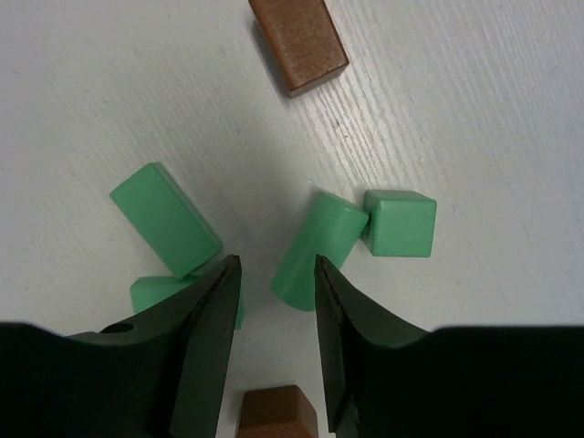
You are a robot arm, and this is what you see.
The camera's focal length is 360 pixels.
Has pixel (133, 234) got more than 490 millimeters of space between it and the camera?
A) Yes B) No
B) No

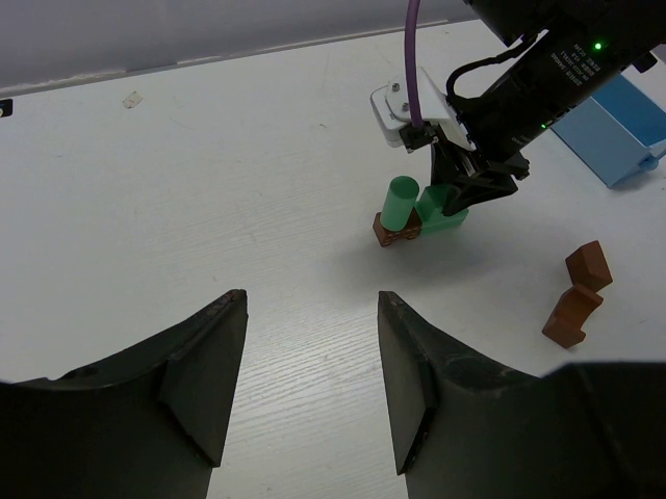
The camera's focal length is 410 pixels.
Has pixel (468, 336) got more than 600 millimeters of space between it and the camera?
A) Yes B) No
B) No

